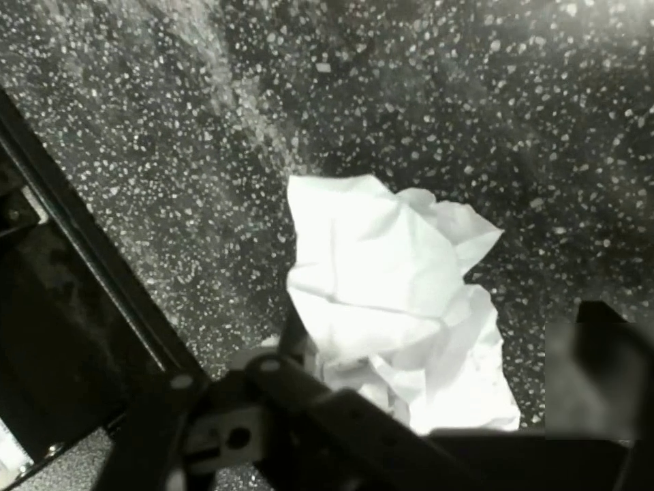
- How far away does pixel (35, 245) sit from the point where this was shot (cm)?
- 23.9cm.
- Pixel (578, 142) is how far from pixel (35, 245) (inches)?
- 9.2in.
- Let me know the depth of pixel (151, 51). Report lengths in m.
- 0.203m.
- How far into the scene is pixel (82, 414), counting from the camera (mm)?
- 267mm.
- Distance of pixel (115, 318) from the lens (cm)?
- 23.8cm.
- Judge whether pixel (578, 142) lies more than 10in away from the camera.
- No.
